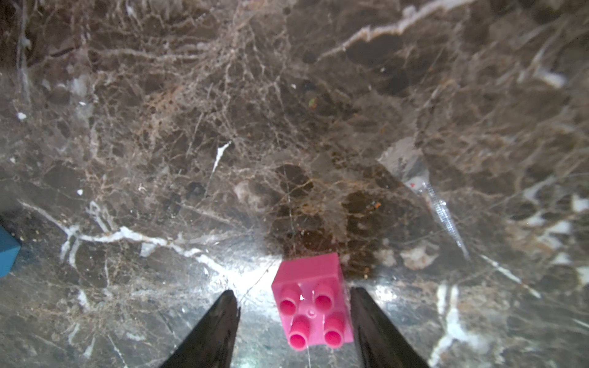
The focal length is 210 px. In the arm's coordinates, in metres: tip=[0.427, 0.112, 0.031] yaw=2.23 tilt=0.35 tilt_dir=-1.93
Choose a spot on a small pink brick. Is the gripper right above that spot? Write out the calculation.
Small pink brick: at (313, 301)
Where the gripper would land: (294, 300)
Error right in the picture ≈ 0.009 m
Error up in the picture ≈ 0.002 m
Picture right, in the arm's axes = (cos(yaw), sin(yaw)) = (cos(2.23), sin(2.23)) = (-0.612, 0.790)
Picture up, in the arm's axes = (-sin(yaw), cos(yaw)) = (-0.790, -0.612)
Move = error right × picture right + error up × picture up = 0.009 × (-0.612, 0.790) + 0.002 × (-0.790, -0.612) = (-0.007, 0.006) m
New position = tip + move = (0.427, 0.112) + (-0.007, 0.006) = (0.420, 0.118) m
Distance to move = √((-0.007)² + 0.006²) = 0.009 m
Lined up (within 0.02 m)? 0.009 < 0.02, so yes
